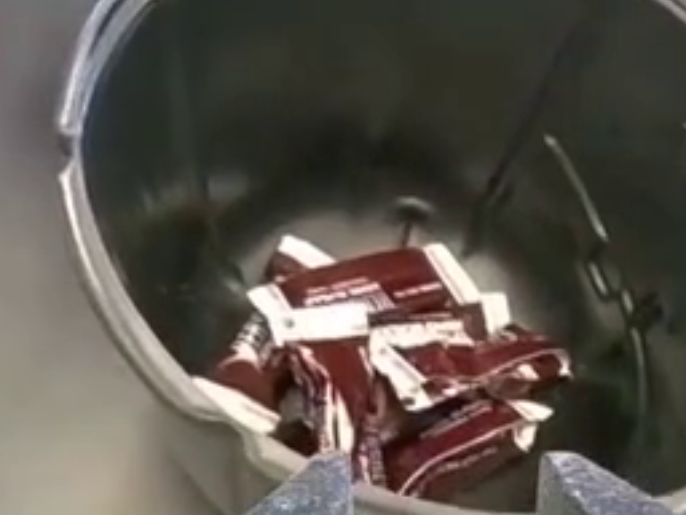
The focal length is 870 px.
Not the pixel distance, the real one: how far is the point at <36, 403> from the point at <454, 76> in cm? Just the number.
17.1
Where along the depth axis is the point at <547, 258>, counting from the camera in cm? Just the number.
29.1
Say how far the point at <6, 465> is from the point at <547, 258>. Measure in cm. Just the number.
19.0
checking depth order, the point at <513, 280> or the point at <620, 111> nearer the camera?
point at <620, 111>
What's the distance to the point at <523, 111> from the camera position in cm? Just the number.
26.7
